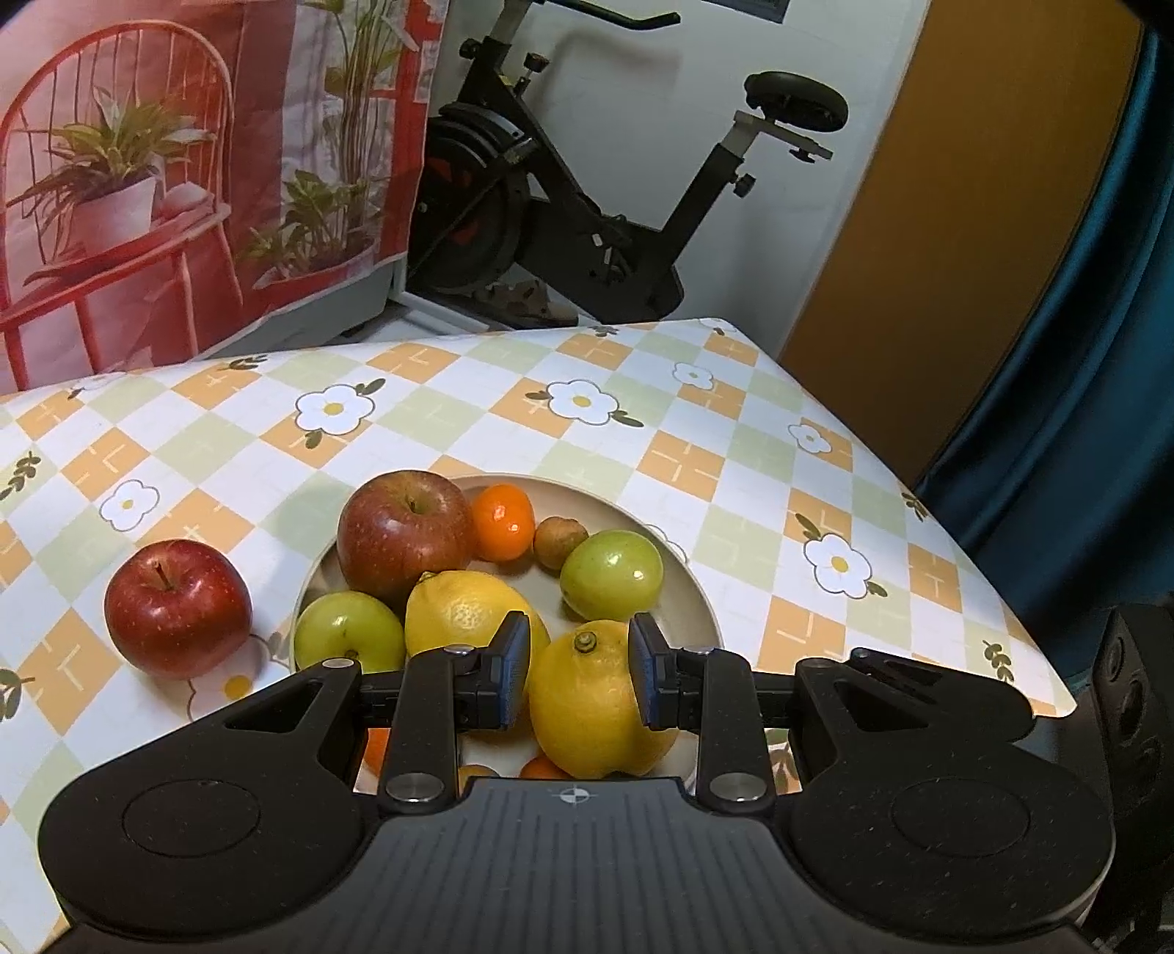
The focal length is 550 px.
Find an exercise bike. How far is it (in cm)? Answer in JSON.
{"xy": [478, 220], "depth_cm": 117.0}
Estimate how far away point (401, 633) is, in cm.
20.3
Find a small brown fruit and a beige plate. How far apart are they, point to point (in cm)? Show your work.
Small brown fruit: pixel (556, 534), depth ≈ 27.0 cm
Beige plate: pixel (682, 614), depth ≈ 26.6 cm
Difference in the image plane ≈ 7.4 cm
Depth difference = 27.0 − 26.6 = 0.4 cm
Straight-line distance = √(difference in the image plane² + depth difference²) = √(7.4² + 0.4²) = 7.4 cm
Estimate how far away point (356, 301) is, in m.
1.150
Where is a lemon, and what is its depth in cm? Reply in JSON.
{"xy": [585, 713], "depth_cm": 14.6}
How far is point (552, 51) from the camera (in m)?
1.078
